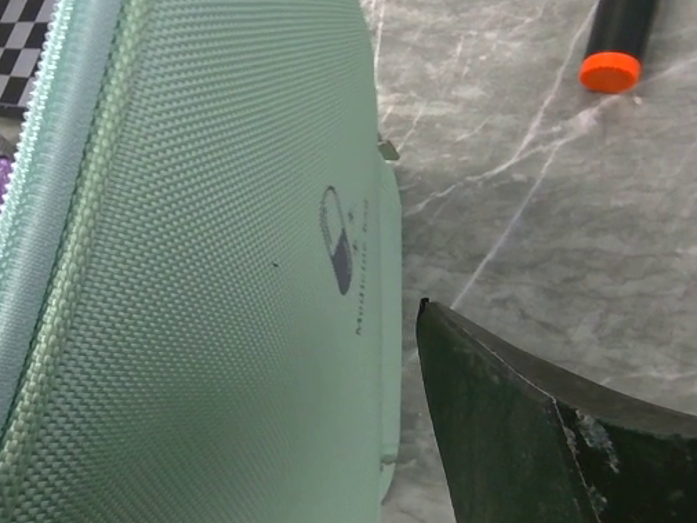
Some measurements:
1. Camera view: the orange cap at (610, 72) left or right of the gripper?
Right.
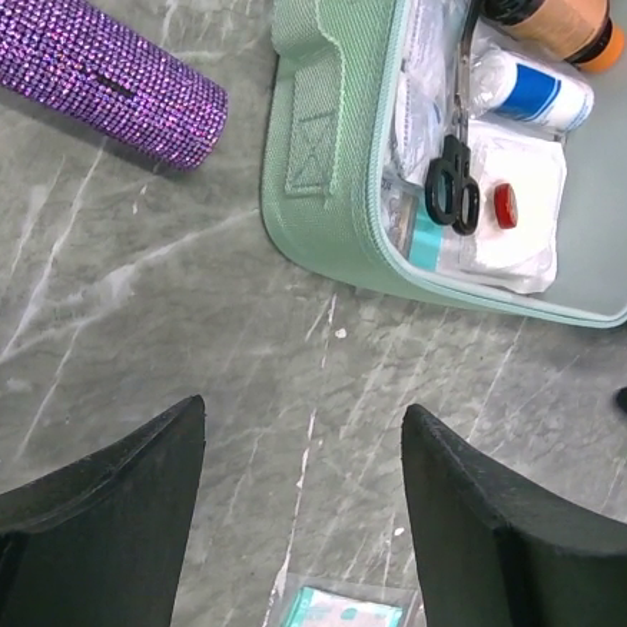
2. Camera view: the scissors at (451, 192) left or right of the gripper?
Right.
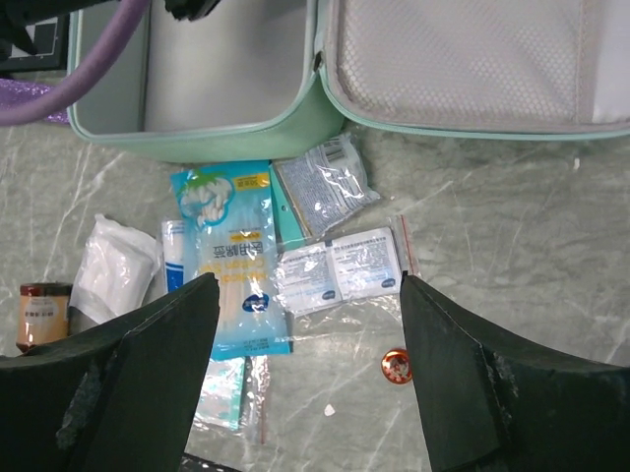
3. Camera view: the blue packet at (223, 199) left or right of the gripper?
Left.
